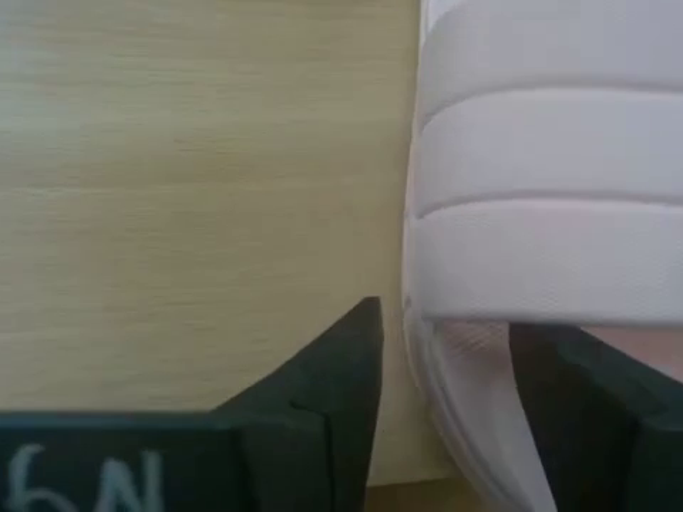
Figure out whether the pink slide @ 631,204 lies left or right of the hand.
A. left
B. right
B
